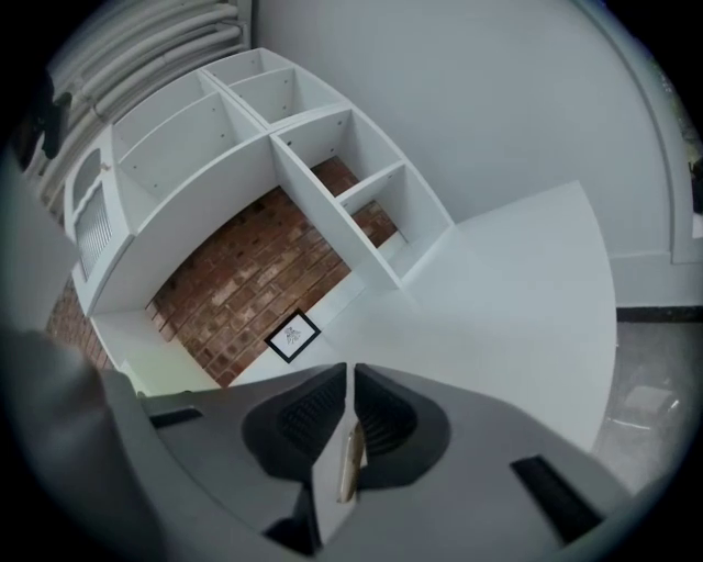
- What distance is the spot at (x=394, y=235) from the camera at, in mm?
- about 671 mm
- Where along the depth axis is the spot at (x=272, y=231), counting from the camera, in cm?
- about 58.8 cm
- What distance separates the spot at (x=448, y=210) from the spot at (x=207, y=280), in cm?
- about 88.7 cm
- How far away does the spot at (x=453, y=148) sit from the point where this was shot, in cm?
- about 35.4 cm
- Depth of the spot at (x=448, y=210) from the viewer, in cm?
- about 47.0 cm
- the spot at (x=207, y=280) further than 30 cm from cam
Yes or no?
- yes
